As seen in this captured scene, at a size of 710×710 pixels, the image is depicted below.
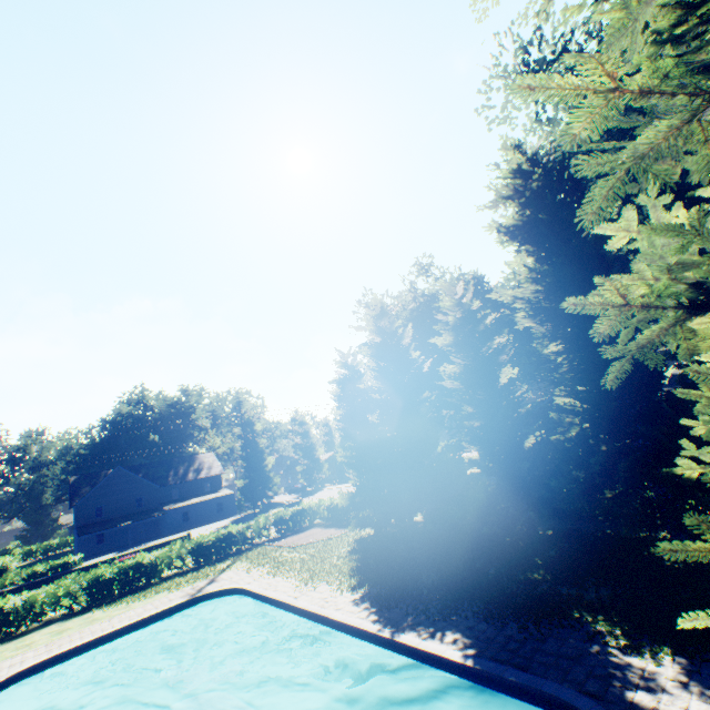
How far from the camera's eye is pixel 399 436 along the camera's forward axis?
19.3m

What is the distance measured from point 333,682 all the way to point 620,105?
16.4m

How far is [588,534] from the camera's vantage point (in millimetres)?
14281

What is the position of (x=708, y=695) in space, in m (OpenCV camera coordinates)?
(5.95, 5.73, 5.98)

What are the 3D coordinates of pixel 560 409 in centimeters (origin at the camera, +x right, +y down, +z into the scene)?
(779, 208, 1344)

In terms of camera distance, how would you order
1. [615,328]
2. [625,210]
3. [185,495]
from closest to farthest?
[615,328] → [625,210] → [185,495]

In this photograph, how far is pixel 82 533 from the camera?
46.0 meters

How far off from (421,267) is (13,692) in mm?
40397

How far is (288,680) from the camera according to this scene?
1391cm

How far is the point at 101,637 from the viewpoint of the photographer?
51.7 feet

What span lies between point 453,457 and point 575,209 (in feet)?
41.9

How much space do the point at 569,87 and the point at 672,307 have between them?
122 inches

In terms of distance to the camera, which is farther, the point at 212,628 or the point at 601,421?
the point at 212,628

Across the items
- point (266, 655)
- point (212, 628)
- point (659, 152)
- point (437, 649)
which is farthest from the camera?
point (212, 628)

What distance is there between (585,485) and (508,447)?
3.14 meters

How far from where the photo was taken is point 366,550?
1889 centimetres

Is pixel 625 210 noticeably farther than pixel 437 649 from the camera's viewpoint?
No

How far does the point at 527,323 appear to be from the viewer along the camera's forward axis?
14.6 metres

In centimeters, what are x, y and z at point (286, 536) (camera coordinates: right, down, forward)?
(-553, 1470, 2877)

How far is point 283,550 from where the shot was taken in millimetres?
23797

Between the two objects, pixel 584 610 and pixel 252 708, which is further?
pixel 252 708

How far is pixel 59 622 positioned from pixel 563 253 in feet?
101

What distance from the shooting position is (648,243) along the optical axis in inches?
186
